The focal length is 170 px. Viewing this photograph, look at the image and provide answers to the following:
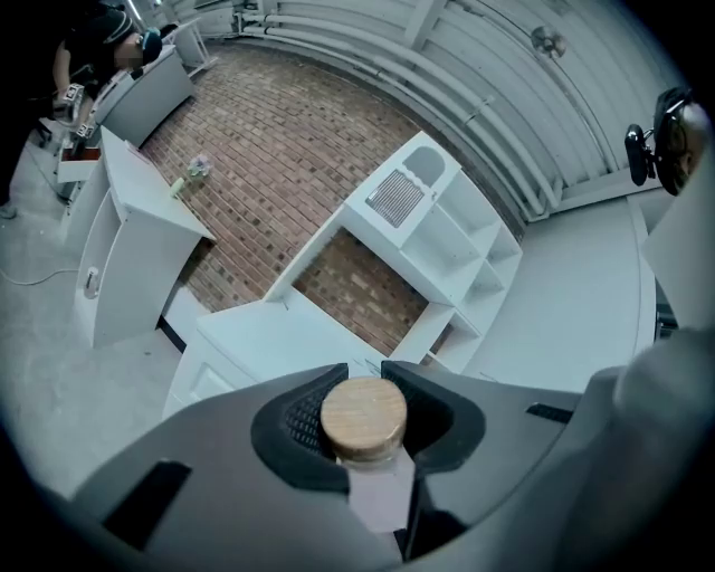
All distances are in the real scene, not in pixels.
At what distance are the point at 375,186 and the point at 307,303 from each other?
66.1 centimetres

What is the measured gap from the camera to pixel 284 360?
0.399 metres

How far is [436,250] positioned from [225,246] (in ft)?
4.256

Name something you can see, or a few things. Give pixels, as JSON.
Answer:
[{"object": "round wooden lid", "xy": [364, 417]}, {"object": "small bottle", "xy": [371, 446]}]

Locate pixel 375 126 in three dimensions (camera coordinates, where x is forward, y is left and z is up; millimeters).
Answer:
(984, -124, 1166)

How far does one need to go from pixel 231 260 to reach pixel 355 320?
821 mm

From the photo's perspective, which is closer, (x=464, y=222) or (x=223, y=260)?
(x=223, y=260)

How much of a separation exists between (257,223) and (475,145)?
1.834 m

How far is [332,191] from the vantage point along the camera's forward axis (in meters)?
0.951

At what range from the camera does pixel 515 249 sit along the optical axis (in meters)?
0.921

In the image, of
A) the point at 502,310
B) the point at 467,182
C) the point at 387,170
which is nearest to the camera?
the point at 387,170

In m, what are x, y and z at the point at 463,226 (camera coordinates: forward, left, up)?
(1.014, -0.708, 0.390)

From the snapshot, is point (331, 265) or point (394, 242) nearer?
point (394, 242)

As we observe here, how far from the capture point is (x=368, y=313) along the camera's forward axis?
39.34 inches

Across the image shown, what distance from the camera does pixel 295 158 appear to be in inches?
35.43

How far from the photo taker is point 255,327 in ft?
1.381

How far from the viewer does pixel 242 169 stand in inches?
33.05

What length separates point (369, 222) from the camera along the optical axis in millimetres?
661
